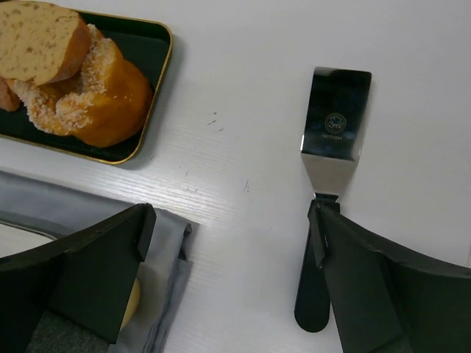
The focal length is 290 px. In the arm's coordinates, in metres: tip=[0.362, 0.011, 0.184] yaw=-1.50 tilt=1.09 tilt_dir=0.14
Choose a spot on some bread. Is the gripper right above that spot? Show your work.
Bread: at (45, 37)
Going straight down, the gripper lands at: (256, 225)
Error right in the image ≈ -0.177 m
Error up in the image ≈ 0.159 m
Image right, in the arm's axes = (cos(yaw), sin(yaw)) = (cos(-1.50), sin(-1.50)) = (0.071, -0.997)
Image up, in the arm's axes = (-sin(yaw), cos(yaw)) = (0.997, 0.071)
Move = error right × image right + error up × image up = -0.177 × (0.071, -0.997) + 0.159 × (0.997, 0.071) = (0.146, 0.188) m
Goal = tip + move = (0.362, 0.011) + (0.146, 0.188) = (0.508, 0.199) m
Distance to move = √(0.146² + 0.188²) = 0.238 m
Lined up (within 0.02 m)? 0.238 ≥ 0.02, so no
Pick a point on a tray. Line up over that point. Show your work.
Tray: at (144, 42)
Going straight down, the gripper lands at: (256, 225)
Error right in the image ≈ -0.142 m
Error up in the image ≈ 0.231 m
Image right, in the arm's axes = (cos(yaw), sin(yaw)) = (cos(-1.50), sin(-1.50)) = (0.071, -0.997)
Image up, in the arm's axes = (-sin(yaw), cos(yaw)) = (0.997, 0.071)
Move = error right × image right + error up × image up = -0.142 × (0.071, -0.997) + 0.231 × (0.997, 0.071) = (0.220, 0.158) m
Goal = tip + move = (0.362, 0.011) + (0.220, 0.158) = (0.582, 0.169) m
Distance to move = √(0.220² + 0.158²) = 0.271 m
Lined up before the move (within 0.02 m)? 0.271 ≥ 0.02, so no
